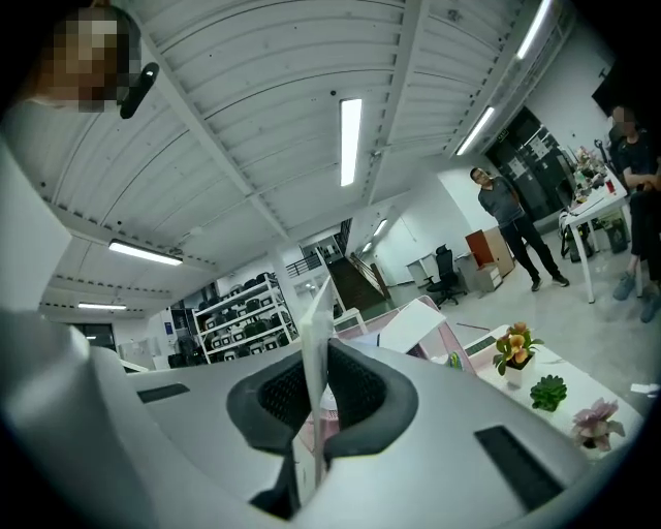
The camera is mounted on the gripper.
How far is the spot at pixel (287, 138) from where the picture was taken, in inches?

The camera sees the spot at pixel (287, 138) at a depth of 57.4 inches.

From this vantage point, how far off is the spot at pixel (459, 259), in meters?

Relative to the camera, the spot at pixel (459, 259) sits at a depth of 2.436 meters.

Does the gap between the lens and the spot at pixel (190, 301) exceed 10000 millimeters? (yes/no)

No

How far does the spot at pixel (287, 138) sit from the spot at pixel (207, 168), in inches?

Straight-line distance, the spot at pixel (207, 168) to the spot at pixel (287, 138): 37.8 inches.

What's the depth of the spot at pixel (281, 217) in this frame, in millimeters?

Measured from the camera, the spot at pixel (281, 217) is 2851 millimeters away.

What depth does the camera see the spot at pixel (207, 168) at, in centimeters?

In this image, the depth of the spot at pixel (207, 168) is roughly 130.3 centimeters.

